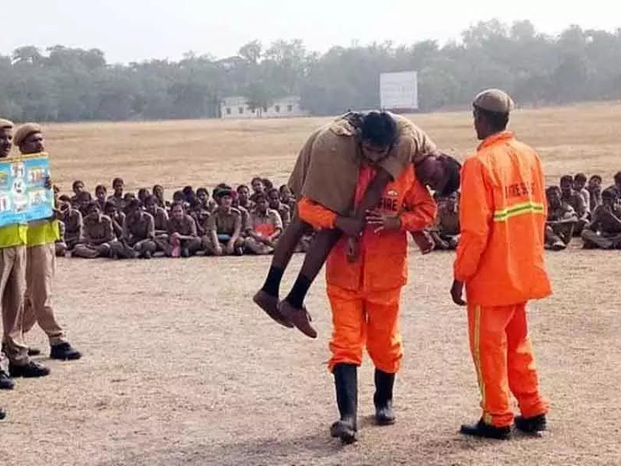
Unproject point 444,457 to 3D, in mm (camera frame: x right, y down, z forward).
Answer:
(733, 1226, 5892)

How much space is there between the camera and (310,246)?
617 centimetres

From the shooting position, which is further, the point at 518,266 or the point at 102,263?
the point at 102,263

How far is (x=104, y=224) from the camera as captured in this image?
1500 cm

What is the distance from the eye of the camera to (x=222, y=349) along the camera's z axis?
29.0ft

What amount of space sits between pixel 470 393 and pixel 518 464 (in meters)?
1.54

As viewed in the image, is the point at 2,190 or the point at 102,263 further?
the point at 102,263

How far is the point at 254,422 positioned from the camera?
6.72 m

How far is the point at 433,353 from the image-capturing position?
847 cm

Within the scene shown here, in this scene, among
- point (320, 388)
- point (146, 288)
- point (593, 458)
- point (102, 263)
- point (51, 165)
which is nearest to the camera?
point (593, 458)

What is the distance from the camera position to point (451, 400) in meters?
7.08

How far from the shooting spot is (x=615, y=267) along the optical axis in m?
12.5

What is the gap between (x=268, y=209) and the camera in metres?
15.1

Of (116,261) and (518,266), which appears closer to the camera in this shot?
(518,266)

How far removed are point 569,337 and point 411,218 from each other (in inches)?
133

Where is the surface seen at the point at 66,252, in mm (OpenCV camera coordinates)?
(-3416, 277, 15050)

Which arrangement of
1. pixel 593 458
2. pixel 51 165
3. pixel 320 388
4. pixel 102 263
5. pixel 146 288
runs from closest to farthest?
pixel 593 458
pixel 320 388
pixel 146 288
pixel 102 263
pixel 51 165

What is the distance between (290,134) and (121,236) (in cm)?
3144

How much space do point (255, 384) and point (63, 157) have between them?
1197 inches

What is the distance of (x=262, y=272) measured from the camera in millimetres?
13023

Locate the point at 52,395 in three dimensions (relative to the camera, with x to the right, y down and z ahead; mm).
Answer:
(-1807, 1138, 7529)

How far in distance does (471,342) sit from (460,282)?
13.4 inches

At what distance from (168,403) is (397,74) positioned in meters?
56.3
